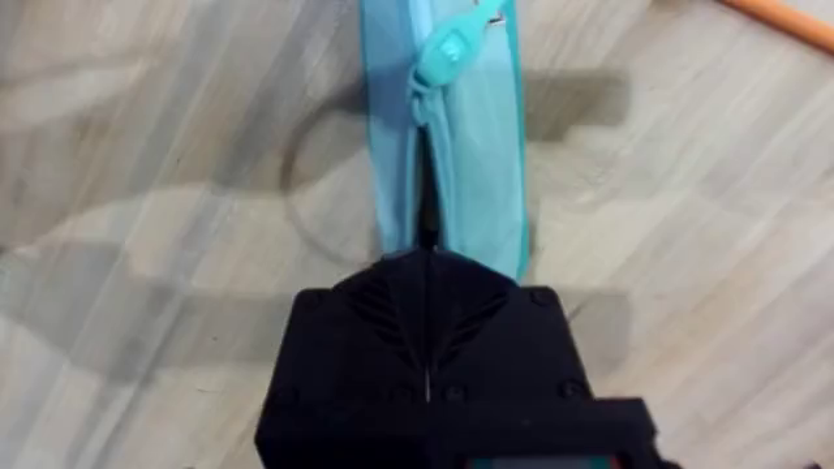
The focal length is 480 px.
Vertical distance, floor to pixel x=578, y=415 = 218 mm.
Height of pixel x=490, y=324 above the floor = 185 mm.
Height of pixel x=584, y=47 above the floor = 0 mm.
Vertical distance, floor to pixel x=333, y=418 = 220 mm.
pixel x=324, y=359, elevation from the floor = 201 mm.
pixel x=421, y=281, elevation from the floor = 166 mm.
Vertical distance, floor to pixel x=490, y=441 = 224 mm.
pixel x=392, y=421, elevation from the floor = 222 mm.
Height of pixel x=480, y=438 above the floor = 224 mm.
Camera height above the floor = 295 mm.
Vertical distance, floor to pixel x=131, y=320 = 0 mm.
